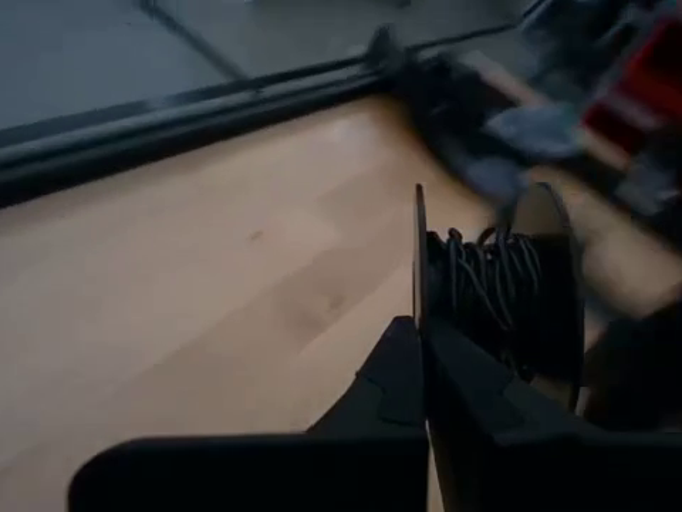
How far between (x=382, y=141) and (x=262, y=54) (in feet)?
6.323

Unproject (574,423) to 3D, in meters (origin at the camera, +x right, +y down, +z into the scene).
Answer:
(0.031, 0.022, 0.059)

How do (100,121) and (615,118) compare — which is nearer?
(100,121)

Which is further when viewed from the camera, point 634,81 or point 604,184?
point 634,81

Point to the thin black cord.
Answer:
(492, 273)

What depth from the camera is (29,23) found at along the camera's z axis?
1740 mm

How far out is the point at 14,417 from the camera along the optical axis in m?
0.205

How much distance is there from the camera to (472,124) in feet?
1.530

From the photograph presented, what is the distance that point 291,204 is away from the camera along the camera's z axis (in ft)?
1.156

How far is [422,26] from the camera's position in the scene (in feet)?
10.422

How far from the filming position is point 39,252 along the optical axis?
0.261m

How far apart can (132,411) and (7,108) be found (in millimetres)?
1576

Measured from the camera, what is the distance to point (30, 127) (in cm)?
140.4

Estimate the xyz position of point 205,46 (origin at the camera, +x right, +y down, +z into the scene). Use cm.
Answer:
(-58.3, -90.9, 205.2)

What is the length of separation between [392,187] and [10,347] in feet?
0.957

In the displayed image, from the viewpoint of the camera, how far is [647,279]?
1.480 feet

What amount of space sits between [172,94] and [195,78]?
0.543 ft
